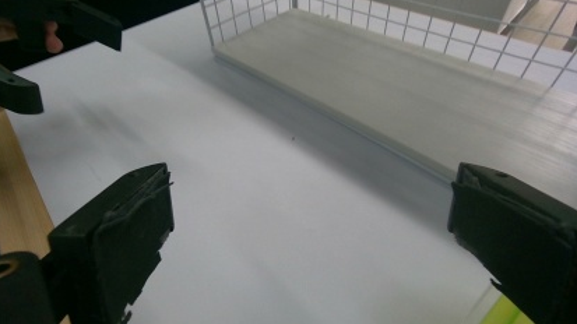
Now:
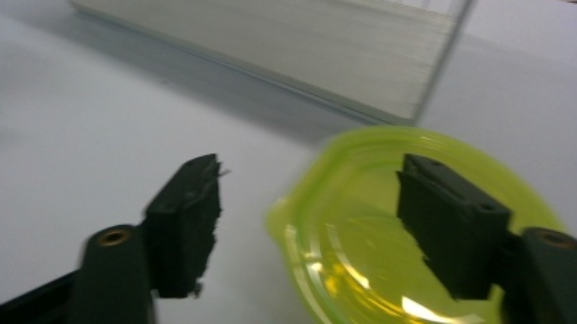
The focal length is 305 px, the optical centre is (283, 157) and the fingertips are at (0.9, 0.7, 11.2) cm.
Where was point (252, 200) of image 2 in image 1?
[379, 288]
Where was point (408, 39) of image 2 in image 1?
[558, 128]
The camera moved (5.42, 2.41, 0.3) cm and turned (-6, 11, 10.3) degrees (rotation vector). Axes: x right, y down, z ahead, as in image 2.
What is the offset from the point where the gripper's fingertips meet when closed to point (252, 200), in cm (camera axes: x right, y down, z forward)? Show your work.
Same point in image 1: (379, 288)
Lens distortion: small
With the camera's turn undone = (379, 288) rotated by (6, -11, -10.3) degrees = (333, 234)
Parallax in x = 333 - 252 = 81 px
Pixels from centre = 333 - 283 = 50 px
Depth = (focal length * move right - pixels from centre * move ahead) / parallax = (305 * 5.42 - 50 * 0.3) / 81 = (1653.1 - 15) / 81 = 1638.1 / 81 = 20.2 cm
Right of the camera = (x - centre x) * depth / focal length = (252 - 283) * 20.2 / 305 = -2.1 cm
Down from the camera = (y - centre y) * depth / focal length = (200 - 157) * 20.2 / 305 = 2.8 cm
Offset = (right, down, depth) - fingertips = (-2.1, 2.8, 20.2) - (0.9, 0.7, 11.2) = (-3.0, 2.1, 9.0) cm
Between the fingers? no
